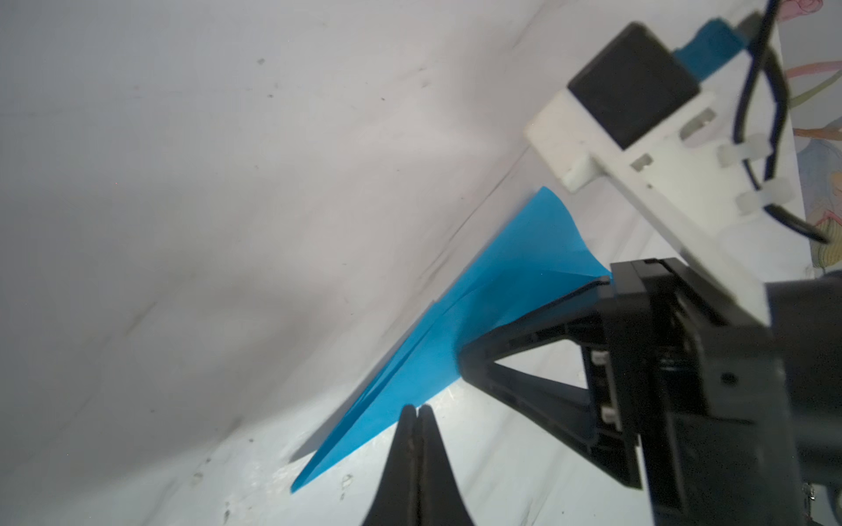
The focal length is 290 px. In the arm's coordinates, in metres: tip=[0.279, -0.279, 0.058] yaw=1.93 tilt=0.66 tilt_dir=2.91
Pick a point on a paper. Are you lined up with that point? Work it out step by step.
Paper: pixel (459, 336)
Spot straight below the gripper: (371, 378)
Offset right in the picture ≈ 0.049 m
Offset up in the picture ≈ 0.015 m
Picture right, in the arm's axes = (cos(yaw), sin(yaw)) = (cos(1.93), sin(1.93)) = (-0.352, 0.936)
Picture up, in the arm's axes = (-sin(yaw), cos(yaw)) = (-0.936, -0.352)
Move = offset right · picture right + offset up · picture up = 0.049 · (-0.352, 0.936) + 0.015 · (-0.936, -0.352) = (-0.031, 0.041) m
New position = tip + move = (0.279, -0.279) + (-0.031, 0.041) = (0.248, -0.238) m
Distance to move = √((-0.031)² + 0.041²) = 0.051 m
Lined up (within 0.02 m)? 0.051 ≥ 0.02, so no
